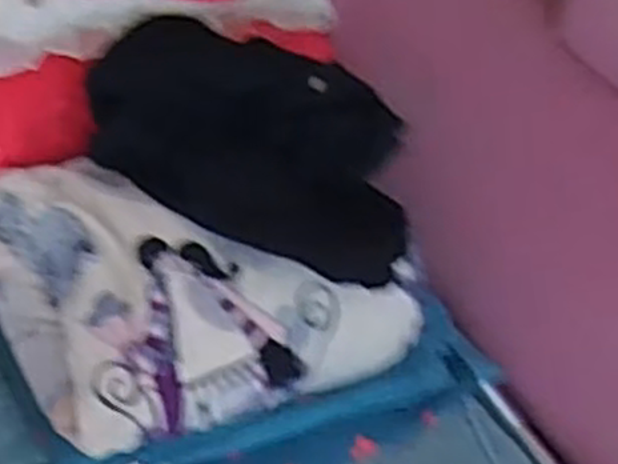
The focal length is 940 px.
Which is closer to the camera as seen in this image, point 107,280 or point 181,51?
point 107,280

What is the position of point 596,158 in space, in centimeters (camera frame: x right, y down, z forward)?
(30.4, -8.3, 111.2)

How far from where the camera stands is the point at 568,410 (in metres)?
1.180

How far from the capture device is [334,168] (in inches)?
42.67

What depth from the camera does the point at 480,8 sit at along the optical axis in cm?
120.8

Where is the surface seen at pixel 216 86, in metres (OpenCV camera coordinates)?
(-0.107, -0.169, 1.086)

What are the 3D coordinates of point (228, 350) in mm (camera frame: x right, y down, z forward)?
(-85, 123, 991)

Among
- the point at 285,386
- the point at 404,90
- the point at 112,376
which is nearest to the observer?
the point at 112,376

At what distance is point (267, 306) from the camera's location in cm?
102.7

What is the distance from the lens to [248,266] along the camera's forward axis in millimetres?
1039

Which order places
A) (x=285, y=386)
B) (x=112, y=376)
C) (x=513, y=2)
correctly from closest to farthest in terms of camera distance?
(x=112, y=376) < (x=285, y=386) < (x=513, y=2)

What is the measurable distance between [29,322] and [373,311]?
1.247ft

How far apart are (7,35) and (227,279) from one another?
419mm

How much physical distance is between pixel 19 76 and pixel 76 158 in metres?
0.122

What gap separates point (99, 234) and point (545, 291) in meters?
0.524

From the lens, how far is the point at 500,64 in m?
1.196

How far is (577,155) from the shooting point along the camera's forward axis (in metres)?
1.127

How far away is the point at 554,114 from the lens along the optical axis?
1143mm

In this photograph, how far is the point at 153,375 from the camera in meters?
0.949

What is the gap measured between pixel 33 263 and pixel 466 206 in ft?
1.799

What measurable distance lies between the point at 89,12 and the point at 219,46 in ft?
0.684

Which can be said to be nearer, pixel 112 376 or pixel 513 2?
pixel 112 376
